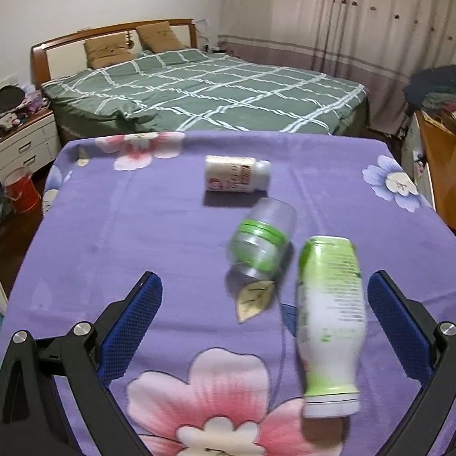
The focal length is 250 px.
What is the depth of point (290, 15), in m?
2.440
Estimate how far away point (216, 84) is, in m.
1.441
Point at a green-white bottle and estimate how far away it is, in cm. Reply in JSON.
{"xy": [329, 322], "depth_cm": 16.1}
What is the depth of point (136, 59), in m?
1.724
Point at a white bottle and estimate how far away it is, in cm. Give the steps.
Location: (237, 180)
Endpoints: (205, 173), (270, 176)
Apparent span = sqrt((270 - 205)^2 + (176 - 173)^2) = 65 px
True span ≈ 8.3 cm
Distance = focal length * true span / apparent span = 250 * 8.3 / 65 = 31.9 cm
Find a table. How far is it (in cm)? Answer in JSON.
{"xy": [119, 231], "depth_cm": 26.5}
